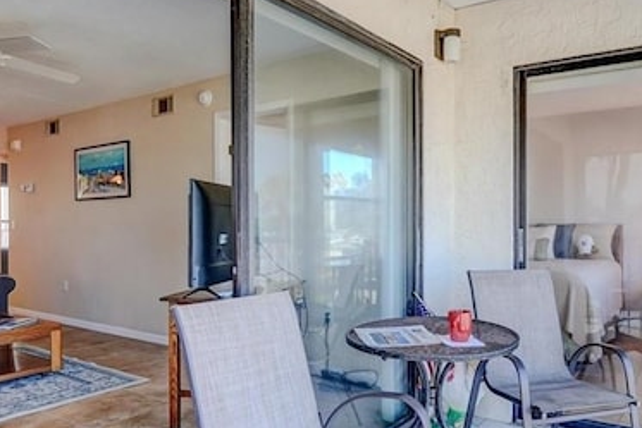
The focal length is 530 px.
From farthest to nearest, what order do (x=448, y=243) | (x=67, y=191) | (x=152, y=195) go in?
(x=67, y=191)
(x=152, y=195)
(x=448, y=243)

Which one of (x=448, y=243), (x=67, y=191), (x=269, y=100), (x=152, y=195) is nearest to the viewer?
(x=269, y=100)

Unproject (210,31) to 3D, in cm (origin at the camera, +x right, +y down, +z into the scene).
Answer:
(-74, -127, 388)

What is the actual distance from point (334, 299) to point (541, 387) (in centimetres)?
106

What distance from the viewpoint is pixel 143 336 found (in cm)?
554

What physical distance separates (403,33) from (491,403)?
2231 mm

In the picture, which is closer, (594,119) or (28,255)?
(594,119)

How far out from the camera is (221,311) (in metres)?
1.70

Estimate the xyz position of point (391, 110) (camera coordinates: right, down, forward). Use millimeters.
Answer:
(415, -589, 3010)

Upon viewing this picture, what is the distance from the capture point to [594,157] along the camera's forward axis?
110 inches

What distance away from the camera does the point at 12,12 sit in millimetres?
3730

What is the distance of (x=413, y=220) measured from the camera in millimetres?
3030

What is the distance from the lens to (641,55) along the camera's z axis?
2.62 m

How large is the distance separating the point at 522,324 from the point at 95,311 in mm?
5039

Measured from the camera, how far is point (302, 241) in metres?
2.41

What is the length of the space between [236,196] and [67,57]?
10.7 feet

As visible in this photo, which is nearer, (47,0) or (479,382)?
(479,382)

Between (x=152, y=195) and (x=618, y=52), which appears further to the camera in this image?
(x=152, y=195)

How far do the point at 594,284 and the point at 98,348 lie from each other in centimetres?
448

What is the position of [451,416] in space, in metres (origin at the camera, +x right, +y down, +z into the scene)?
(0.73, 1.12, 2.79)

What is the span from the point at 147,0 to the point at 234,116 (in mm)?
1791

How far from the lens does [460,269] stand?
3.23 metres

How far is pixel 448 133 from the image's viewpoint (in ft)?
10.7
